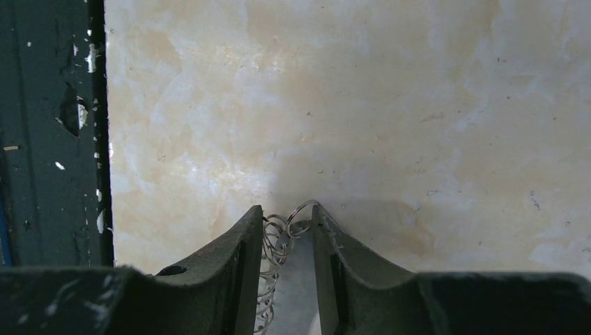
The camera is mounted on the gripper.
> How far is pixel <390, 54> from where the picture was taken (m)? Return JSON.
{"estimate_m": 0.141}
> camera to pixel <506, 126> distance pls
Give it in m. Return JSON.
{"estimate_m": 0.144}
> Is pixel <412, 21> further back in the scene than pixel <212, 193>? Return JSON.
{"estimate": false}
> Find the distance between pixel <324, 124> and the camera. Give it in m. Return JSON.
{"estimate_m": 0.153}
